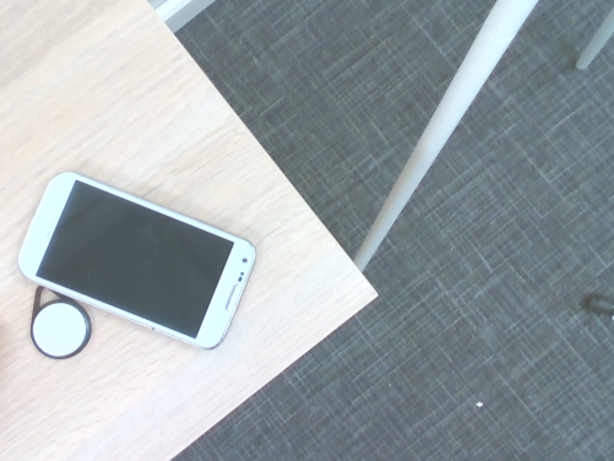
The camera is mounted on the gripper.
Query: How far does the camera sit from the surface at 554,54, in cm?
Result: It's about 125.2 centimeters away.
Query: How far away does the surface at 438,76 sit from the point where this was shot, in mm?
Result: Somewhere near 1232 millimeters.
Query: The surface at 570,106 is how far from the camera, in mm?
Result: 1260 millimeters.
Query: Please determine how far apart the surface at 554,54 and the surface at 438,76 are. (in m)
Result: Estimated: 0.198 meters.
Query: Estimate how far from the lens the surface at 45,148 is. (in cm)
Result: That's 45.2 centimeters.
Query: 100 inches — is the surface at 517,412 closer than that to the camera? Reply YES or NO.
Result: YES
